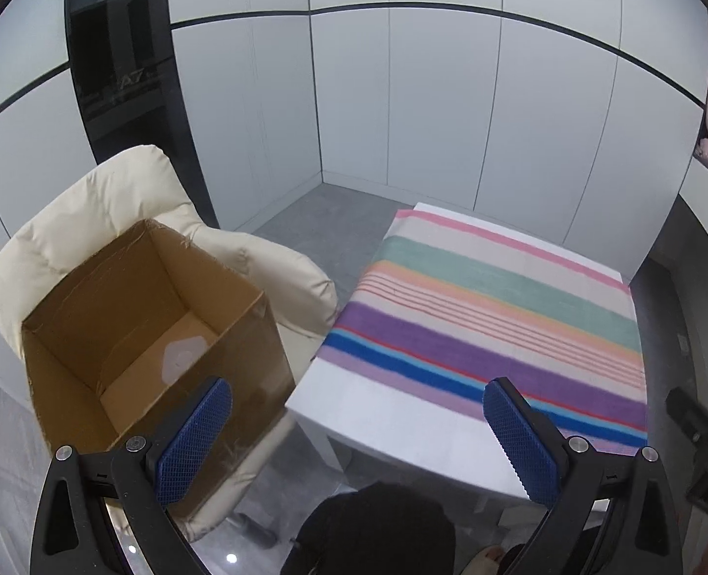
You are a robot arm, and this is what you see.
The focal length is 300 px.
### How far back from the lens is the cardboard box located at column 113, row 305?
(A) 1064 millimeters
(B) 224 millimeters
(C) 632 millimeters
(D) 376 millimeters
D

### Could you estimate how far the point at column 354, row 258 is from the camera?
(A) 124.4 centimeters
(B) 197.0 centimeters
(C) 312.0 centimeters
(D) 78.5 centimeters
A

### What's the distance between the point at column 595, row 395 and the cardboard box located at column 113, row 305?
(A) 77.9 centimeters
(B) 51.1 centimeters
A

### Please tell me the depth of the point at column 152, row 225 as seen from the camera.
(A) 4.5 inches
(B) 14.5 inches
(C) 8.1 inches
B

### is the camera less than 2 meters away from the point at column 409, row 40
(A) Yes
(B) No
A

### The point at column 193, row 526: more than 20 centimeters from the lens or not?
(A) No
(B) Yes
B

